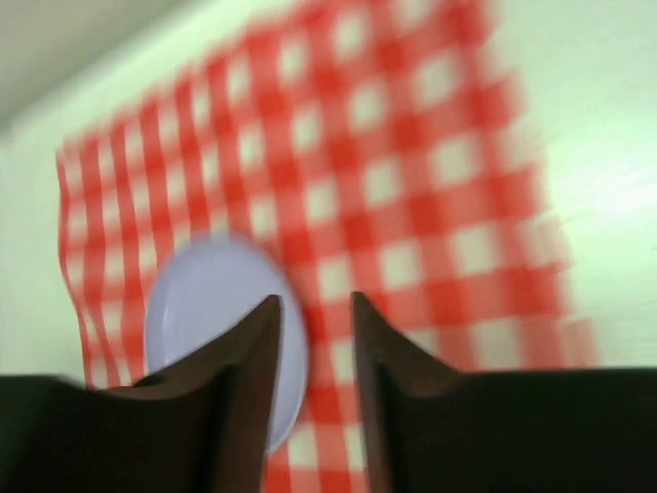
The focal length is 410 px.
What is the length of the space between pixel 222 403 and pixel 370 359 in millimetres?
35

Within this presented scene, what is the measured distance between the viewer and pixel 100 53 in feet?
1.58

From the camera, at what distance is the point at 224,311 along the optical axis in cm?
38.3

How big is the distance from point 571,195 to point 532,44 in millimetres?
110

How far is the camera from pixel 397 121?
319 mm

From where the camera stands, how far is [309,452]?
13.13 inches

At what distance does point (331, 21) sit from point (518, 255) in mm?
252

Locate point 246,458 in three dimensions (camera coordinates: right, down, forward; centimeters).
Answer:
(-1.7, 4.2, 8.1)

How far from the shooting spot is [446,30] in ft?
1.00

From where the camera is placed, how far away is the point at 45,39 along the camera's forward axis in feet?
1.46

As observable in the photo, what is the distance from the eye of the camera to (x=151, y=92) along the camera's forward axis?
47.5 centimetres

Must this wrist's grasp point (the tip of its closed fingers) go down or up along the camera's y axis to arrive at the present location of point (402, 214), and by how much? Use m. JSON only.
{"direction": "up", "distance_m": 0.046}

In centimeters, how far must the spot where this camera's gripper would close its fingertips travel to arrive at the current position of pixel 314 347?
20.0

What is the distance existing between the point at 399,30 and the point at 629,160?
0.627ft

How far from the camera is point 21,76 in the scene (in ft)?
1.63

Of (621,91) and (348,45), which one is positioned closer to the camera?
(621,91)

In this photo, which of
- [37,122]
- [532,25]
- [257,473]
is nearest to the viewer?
[257,473]

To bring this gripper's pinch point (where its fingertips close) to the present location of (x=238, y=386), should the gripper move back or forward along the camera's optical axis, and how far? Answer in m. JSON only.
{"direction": "back", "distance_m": 0.074}

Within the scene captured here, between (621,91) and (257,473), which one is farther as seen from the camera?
(621,91)

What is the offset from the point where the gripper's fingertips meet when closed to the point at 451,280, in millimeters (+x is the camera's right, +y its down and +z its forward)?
(91, 3, 141)

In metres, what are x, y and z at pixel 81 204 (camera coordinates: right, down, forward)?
(-0.323, -0.058, 0.522)

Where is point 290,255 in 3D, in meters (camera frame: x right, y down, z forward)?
(-0.035, 0.005, 0.356)

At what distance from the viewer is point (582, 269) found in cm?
25.5

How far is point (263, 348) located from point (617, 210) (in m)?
0.25

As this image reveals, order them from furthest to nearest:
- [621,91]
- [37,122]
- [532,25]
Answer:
[37,122] → [532,25] → [621,91]

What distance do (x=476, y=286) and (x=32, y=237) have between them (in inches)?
24.71
